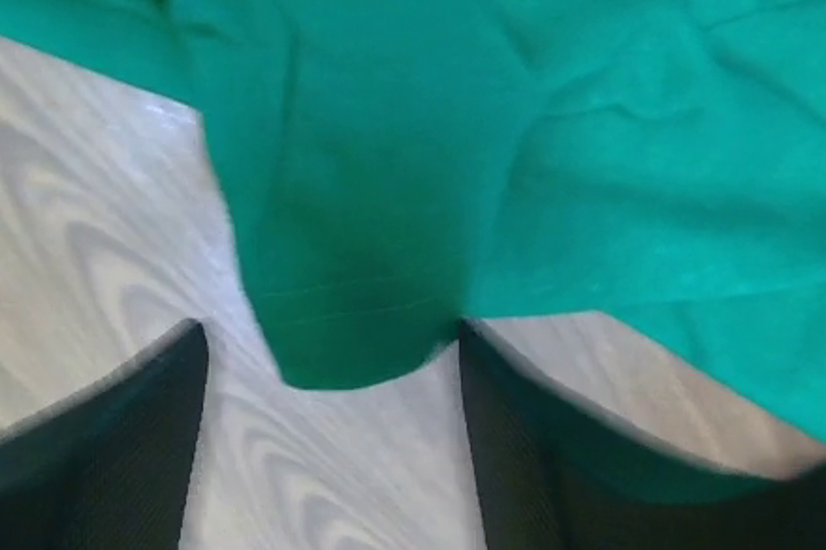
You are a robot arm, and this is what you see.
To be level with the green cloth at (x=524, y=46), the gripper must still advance 0.044 metres.
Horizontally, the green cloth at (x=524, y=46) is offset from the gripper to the right.
